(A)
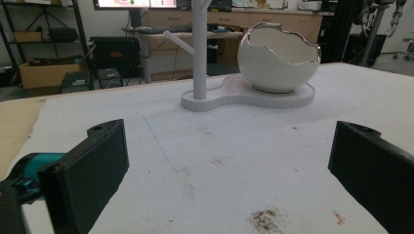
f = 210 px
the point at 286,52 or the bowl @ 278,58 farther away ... The point at 286,52.
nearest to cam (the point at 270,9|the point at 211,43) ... The point at 211,43.
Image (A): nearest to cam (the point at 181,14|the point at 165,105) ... The point at 165,105.
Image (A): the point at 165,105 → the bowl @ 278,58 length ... 0.18 m.
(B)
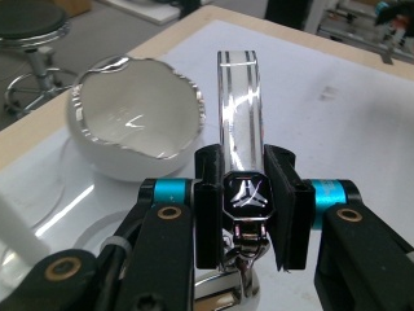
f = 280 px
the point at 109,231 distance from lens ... 0.28 m.
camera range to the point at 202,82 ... 0.48 m.
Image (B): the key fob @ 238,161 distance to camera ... 0.10 m.
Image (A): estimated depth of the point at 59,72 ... 2.01 m.
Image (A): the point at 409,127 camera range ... 0.29 m.
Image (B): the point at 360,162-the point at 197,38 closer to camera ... The point at 360,162.
